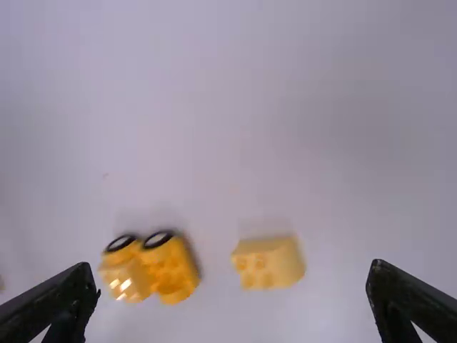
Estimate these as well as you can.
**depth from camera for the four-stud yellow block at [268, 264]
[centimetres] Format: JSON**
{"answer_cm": 19.9}

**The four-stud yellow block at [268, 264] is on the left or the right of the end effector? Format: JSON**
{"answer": "right"}

